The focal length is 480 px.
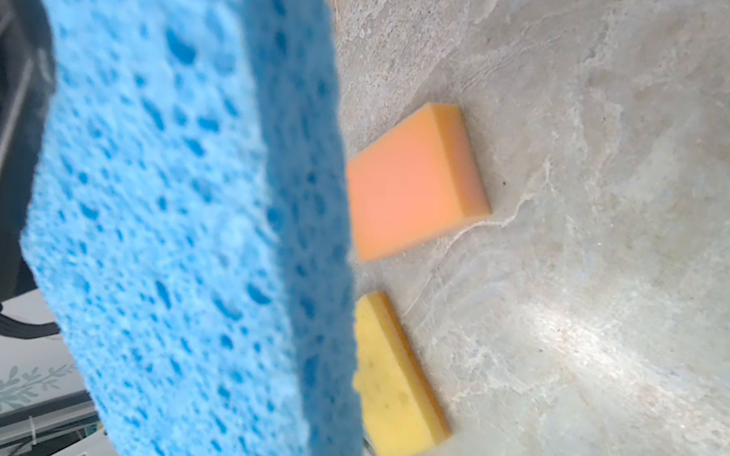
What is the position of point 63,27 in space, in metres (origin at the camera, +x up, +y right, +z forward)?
(0.026, -0.042, 0.063)

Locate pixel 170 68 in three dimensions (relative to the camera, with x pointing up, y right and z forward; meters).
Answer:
(0.019, -0.025, 0.059)

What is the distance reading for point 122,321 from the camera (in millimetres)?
96

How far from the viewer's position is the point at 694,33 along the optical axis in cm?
23.5

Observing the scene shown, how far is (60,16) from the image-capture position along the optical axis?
0.063m

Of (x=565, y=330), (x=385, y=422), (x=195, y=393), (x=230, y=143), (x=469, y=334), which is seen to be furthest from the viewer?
(x=385, y=422)

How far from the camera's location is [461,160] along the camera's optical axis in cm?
30.7

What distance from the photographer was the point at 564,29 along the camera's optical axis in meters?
0.274

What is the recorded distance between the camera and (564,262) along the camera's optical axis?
284 mm

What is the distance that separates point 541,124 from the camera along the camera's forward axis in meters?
0.287

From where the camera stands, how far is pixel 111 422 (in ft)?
0.427

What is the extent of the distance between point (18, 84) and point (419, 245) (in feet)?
1.009

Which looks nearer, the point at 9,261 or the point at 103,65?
the point at 103,65

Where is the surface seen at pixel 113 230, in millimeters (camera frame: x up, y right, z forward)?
(-1, -45, 81)

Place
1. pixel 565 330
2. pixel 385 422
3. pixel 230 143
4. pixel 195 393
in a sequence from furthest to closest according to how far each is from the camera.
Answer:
pixel 385 422
pixel 565 330
pixel 195 393
pixel 230 143

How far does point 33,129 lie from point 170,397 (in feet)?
0.190

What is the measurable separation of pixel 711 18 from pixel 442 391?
250 millimetres

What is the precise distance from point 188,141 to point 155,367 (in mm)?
57

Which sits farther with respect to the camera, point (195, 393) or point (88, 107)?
point (195, 393)

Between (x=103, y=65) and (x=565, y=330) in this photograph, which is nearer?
(x=103, y=65)

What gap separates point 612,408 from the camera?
27.2 cm

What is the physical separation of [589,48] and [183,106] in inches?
10.05

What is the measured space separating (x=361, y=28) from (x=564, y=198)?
7.81 inches
